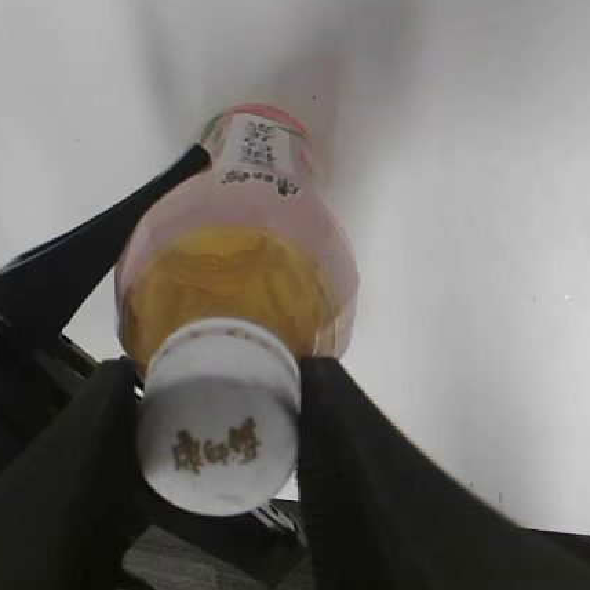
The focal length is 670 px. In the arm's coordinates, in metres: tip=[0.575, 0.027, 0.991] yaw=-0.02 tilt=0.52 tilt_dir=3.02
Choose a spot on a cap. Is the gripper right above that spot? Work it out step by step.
Cap: pixel (219, 436)
Where the gripper would land: (220, 410)
Error right in the picture ≈ 0.005 m
Error up in the picture ≈ 0.002 m
Picture right, in the arm's axes = (cos(yaw), sin(yaw)) = (cos(-0.02), sin(-0.02)) = (1.000, -0.020)
Picture up, in the arm's axes = (-sin(yaw), cos(yaw)) = (0.020, 1.000)
Move = error right · picture right + error up · picture up = 0.005 · (1.000, -0.020) + 0.002 · (0.020, 1.000) = (0.005, 0.002) m
Target = tip + move = (0.575, 0.027) + (0.005, 0.002) = (0.580, 0.029) m
Distance to move = √(0.005² + 0.002²) = 0.005 m
Lined up (within 0.02 m)? 0.005 < 0.02, so yes
